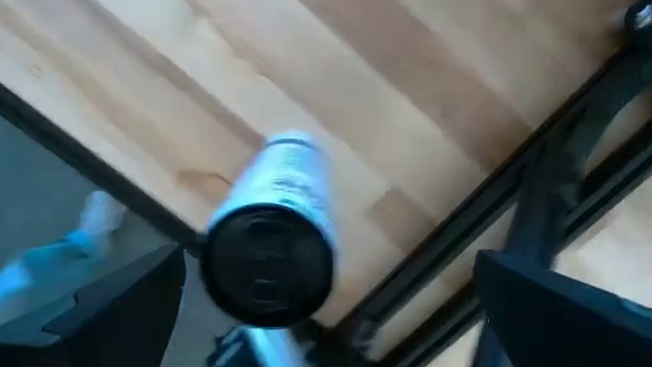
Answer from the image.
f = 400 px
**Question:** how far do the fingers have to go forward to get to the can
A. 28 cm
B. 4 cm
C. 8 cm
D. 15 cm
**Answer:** B

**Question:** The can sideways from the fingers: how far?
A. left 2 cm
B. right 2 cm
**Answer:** A

